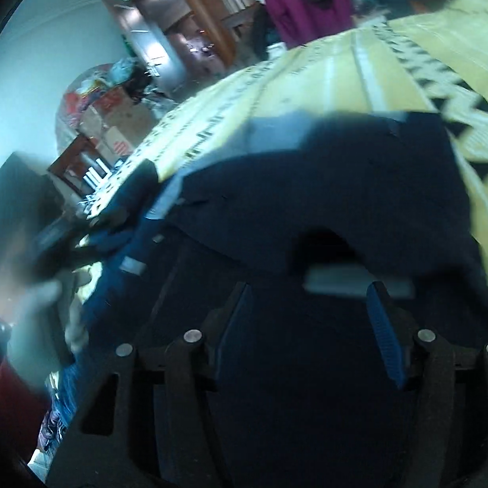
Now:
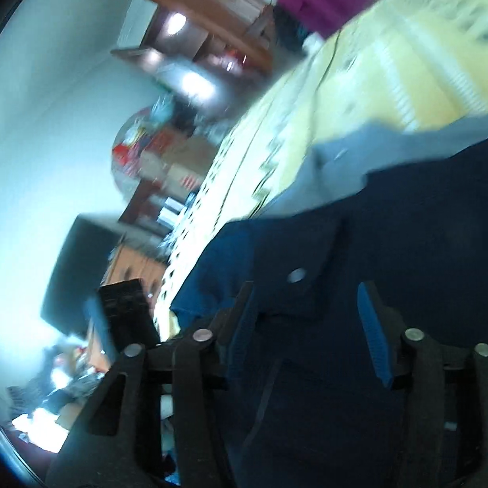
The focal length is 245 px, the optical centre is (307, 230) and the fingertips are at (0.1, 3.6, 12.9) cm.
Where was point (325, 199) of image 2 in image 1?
[246, 152]
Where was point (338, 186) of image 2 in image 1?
[259, 147]
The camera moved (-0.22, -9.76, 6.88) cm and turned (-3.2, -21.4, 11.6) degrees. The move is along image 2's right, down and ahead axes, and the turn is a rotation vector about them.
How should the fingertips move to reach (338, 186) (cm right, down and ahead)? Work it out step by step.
In image 1: (259, 147)
Lens distortion: too large to triangulate
Estimated depth ≈ 30.4 cm
Right of the camera ≈ 4.0 cm
Down from the camera ≈ -5.6 cm
Offset = (right, down, depth) - fingertips = (4.0, -5.6, 30.4) - (0.1, 3.6, 12.9) = (3.9, -9.2, 17.5) cm
Would the fingertips close on that exact spot? no
